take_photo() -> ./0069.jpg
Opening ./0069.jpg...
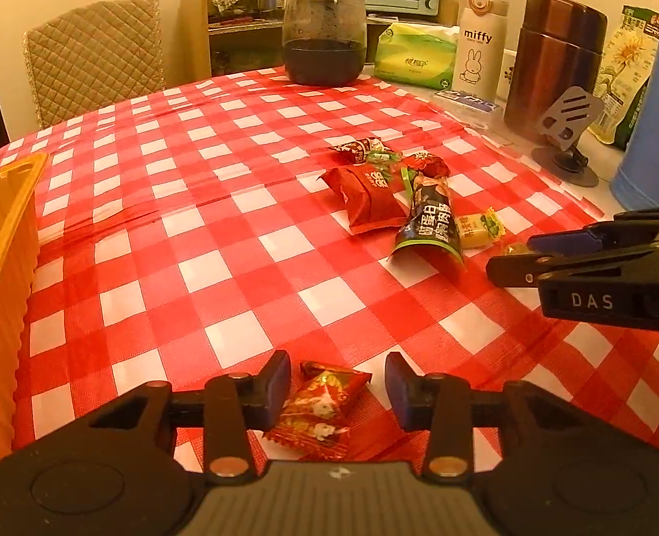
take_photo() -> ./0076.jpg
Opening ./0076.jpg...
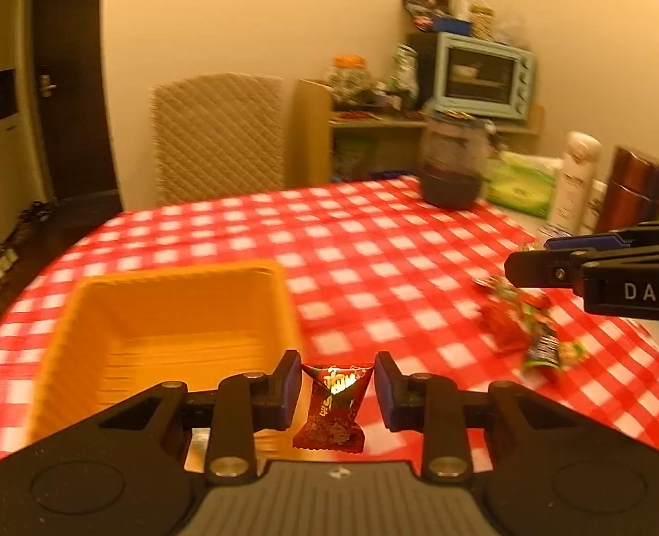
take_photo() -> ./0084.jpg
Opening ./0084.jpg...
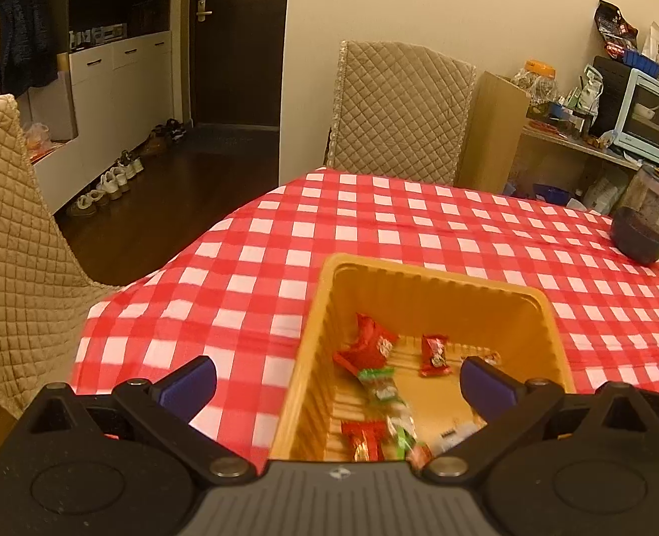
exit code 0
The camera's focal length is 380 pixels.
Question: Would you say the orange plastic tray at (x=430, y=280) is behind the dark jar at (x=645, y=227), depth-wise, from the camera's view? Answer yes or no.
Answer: no

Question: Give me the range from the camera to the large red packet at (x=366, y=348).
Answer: 30.1 centimetres or so.

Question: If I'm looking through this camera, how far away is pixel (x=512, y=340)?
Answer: I'd say 32.4 centimetres.

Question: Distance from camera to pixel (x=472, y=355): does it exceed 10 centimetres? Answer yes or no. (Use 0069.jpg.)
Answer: yes

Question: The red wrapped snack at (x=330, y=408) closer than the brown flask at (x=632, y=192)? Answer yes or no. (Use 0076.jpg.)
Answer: yes

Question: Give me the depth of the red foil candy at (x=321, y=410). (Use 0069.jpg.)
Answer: That's 13.4 centimetres.

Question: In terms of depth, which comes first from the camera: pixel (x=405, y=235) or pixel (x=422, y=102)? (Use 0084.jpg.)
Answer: Looks like pixel (x=405, y=235).

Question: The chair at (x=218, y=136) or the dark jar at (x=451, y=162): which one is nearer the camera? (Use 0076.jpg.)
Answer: The dark jar is the nearer one.

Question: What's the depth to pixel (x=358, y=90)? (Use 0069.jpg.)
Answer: Estimated at 48.4 centimetres.

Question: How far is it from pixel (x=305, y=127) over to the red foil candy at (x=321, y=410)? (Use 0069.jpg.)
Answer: Straight line: 32.1 centimetres.

